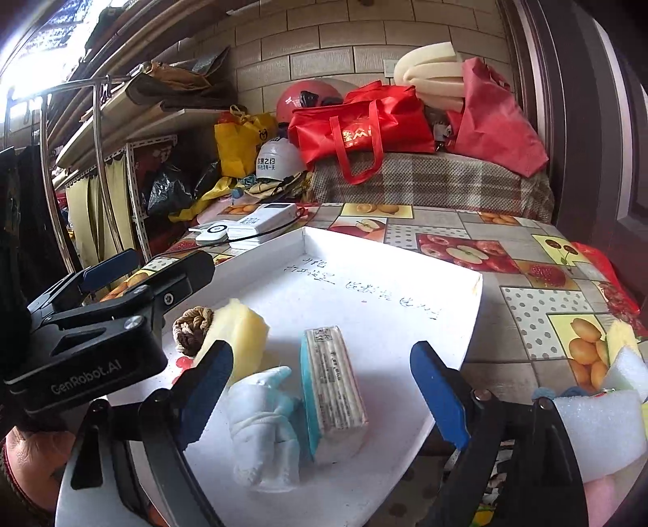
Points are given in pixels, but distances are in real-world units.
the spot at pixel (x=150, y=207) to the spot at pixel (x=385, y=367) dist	106.9 cm
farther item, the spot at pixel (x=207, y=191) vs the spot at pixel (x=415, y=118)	the spot at pixel (x=207, y=191)
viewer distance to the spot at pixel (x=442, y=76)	48.7 cm
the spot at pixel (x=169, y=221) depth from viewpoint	101.8 cm
